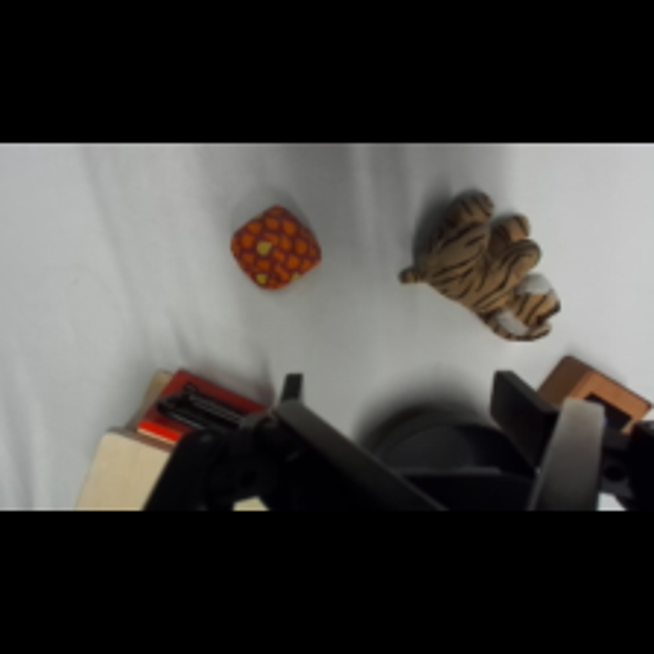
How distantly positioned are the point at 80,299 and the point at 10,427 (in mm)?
162

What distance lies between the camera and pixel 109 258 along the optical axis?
317 mm

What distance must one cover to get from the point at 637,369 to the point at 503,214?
0.777ft

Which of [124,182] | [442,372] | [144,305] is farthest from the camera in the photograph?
[442,372]

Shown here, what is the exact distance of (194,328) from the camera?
0.341 metres

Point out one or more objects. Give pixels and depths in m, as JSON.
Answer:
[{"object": "red ball", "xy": [275, 246], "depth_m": 0.268}, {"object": "black bowl", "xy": [439, 442], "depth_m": 0.392}]

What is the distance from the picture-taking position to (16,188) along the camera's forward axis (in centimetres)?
29.6

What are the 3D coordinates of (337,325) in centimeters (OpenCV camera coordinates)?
(0.9, -0.6, 35.0)

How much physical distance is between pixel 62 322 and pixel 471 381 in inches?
16.10

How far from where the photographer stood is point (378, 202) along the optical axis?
319 mm

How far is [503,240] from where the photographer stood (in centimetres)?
31.3

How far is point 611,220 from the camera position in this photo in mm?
336

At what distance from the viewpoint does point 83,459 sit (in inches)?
14.76

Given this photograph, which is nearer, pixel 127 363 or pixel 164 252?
pixel 164 252

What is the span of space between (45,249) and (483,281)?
1.238ft

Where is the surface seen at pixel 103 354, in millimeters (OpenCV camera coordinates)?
(-218, 23, 342)

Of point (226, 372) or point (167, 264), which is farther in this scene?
point (226, 372)

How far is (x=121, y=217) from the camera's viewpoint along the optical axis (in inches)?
12.13
